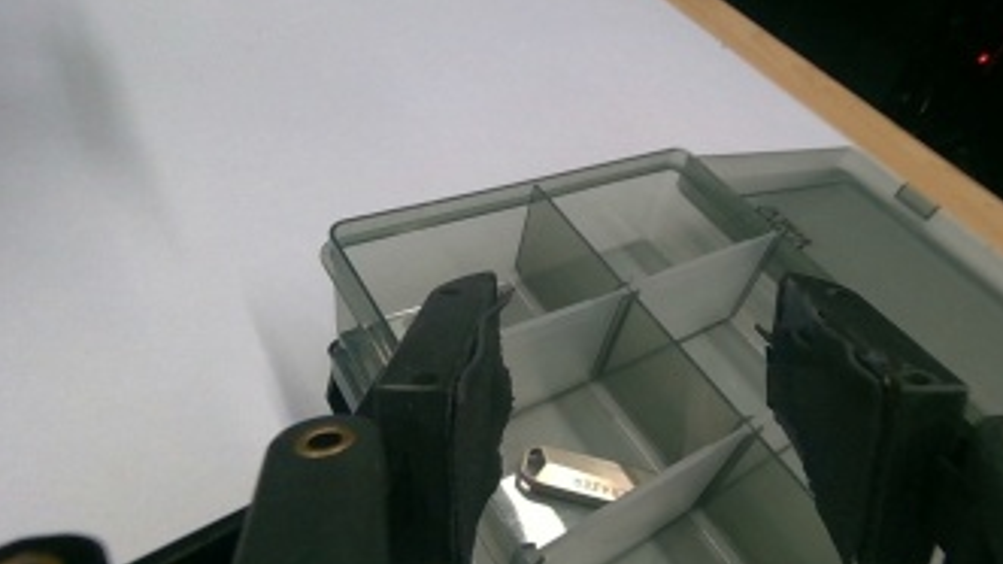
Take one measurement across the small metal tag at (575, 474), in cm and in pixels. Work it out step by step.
Actual size: about 1.4 cm
Edges: (570, 502), (580, 452)
Apparent size = sqrt((580 - 570)^2 + (502 - 452)^2) = 51 px
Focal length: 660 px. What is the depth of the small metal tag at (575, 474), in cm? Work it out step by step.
Distance = focal length * actual size / apparent size = 660 * 1.4 / 51 = 18.1 cm
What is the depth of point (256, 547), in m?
0.047
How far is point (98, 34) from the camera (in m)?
0.274
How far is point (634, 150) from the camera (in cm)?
31.0
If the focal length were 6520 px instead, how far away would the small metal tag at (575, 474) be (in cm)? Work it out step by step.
Distance = focal length * actual size / apparent size = 6520 * 1.4 / 51 = 179.0 cm
